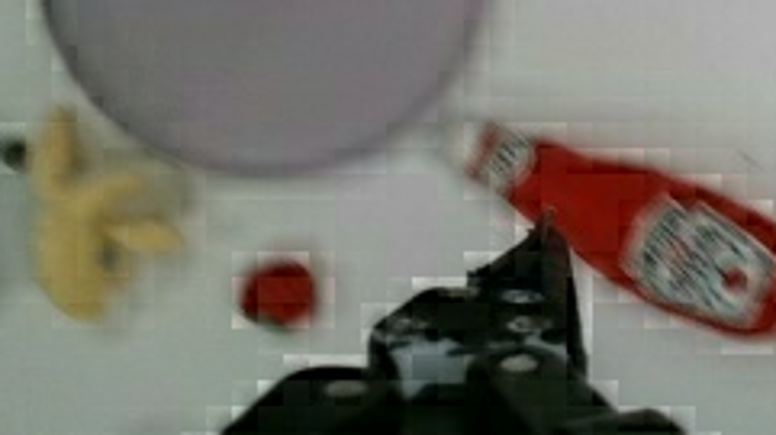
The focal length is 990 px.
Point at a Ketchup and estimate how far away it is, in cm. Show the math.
Position in the image: (693, 249)
Opposite edges: (607, 276), (650, 168)
Size in pixels = sqrt((650 - 607)**2 + (276 - 168)**2) = 116 px
Real size ~ 6.4 cm
Distance from the camera = focal length * real size / size in pixels = 990 * 6.4 / 116 = 54.6 cm
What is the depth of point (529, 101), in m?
0.569
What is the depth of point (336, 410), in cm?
10.0
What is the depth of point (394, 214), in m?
0.564
